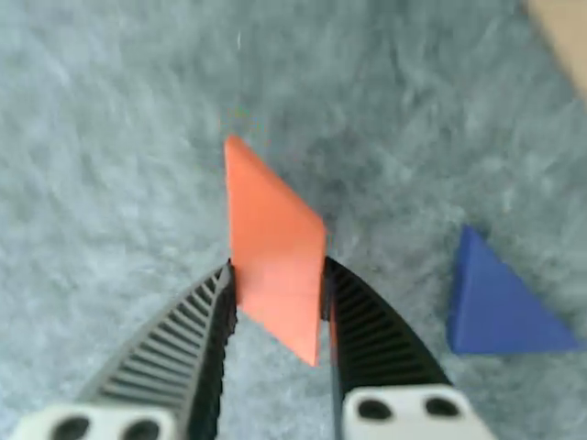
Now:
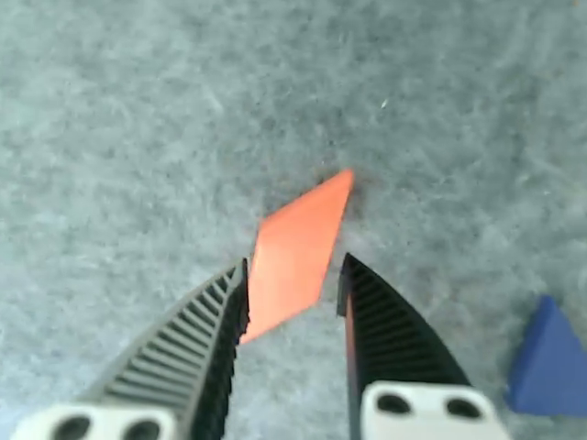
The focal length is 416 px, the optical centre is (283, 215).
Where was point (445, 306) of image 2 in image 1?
[359, 252]
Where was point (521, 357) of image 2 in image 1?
[454, 296]
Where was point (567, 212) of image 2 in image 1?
[472, 130]
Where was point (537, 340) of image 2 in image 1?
[464, 275]
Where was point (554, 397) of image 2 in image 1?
[497, 335]
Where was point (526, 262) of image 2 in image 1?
[439, 193]
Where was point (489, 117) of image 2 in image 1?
[361, 36]
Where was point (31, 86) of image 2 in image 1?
out of view
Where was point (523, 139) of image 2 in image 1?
[404, 55]
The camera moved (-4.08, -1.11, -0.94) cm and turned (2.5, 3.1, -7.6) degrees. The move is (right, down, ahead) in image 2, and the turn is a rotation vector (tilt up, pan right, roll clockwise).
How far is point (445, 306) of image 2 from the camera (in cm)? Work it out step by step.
In image 1: (359, 252)
Lens distortion: small
With the camera's turn undone = (359, 252) rotated by (-2.5, -3.1, 7.6) degrees = (330, 278)
Parallax in x = 330 − 445 = -115 px
Pixels from centre = 330 − 283 = 47 px
Depth = (focal length × move right − pixels from centre × move ahead) ÷ parallax = (416 × (-4.08) − 47 × (-0.94)) ÷ (-115) = (-1697.28 − (-44.18)) ÷ (-115) = -1653.1 ÷ (-115) = 14.4 cm
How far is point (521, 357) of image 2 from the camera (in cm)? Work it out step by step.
In image 1: (454, 296)
Lens distortion: small
With the camera's turn undone = (454, 296) rotated by (-2.5, -3.1, 7.6) degrees = (417, 333)
Parallax in x = 417 − 521 = -104 px
Pixels from centre = 417 − 283 = 134 px
Depth = (focal length × move right − pixels from centre × move ahead) ÷ parallax = (416 × (-4.08) − 134 × (-0.94)) ÷ (-104) = (-1697.28 − (-125.96)) ÷ (-104) = -1571.32 ÷ (-104) = 15.1 cm
